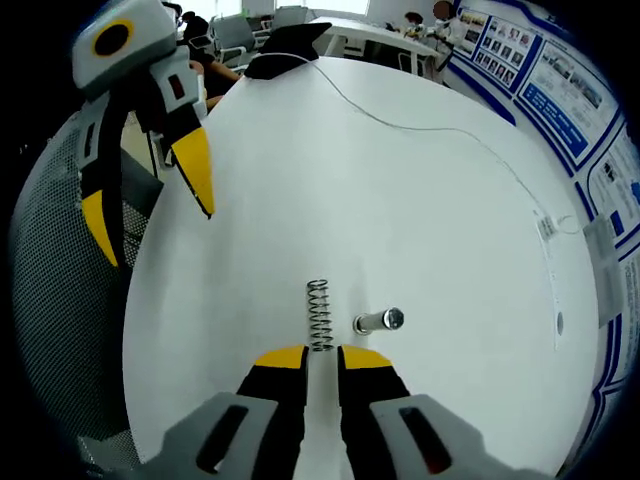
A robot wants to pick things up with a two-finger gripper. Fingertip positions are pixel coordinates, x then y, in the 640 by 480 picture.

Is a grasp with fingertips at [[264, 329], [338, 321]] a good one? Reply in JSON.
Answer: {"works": false, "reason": "misses"}

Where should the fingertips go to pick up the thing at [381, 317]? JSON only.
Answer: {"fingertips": [[370, 299], [379, 348]]}

